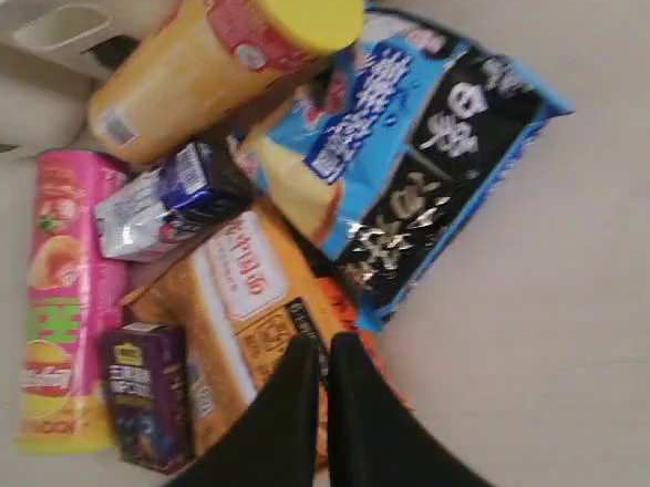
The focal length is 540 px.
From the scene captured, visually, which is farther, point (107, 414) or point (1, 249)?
point (1, 249)

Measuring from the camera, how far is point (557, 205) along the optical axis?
278 millimetres

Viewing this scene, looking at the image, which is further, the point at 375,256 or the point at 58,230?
the point at 58,230

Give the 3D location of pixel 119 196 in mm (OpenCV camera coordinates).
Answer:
(-151, -35, 400)

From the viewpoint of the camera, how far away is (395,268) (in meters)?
0.286

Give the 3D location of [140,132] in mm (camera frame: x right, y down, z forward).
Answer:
(-126, -76, 371)

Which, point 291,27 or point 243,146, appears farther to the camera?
point 243,146

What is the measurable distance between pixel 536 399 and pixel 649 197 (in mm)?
109

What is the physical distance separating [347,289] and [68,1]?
0.227 meters

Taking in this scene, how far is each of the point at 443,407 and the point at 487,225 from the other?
0.329 feet

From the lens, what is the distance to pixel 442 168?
269mm

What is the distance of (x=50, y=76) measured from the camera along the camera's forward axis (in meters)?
0.451

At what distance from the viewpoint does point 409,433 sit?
3.14 inches

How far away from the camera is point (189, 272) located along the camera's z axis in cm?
34.5

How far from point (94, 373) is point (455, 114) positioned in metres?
0.306

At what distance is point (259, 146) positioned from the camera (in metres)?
0.324

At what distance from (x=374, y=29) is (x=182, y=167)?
157 millimetres

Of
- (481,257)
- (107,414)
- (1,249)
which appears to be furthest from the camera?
(1,249)

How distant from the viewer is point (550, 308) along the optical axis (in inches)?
10.70

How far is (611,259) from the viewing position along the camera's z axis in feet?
0.857

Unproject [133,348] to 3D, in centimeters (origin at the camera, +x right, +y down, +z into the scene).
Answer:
(-12.2, 6.7, 35.2)

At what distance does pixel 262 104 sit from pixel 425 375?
0.691 feet

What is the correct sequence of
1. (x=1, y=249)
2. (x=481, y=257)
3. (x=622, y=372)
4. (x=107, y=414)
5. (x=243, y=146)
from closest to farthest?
(x=622, y=372), (x=481, y=257), (x=243, y=146), (x=107, y=414), (x=1, y=249)
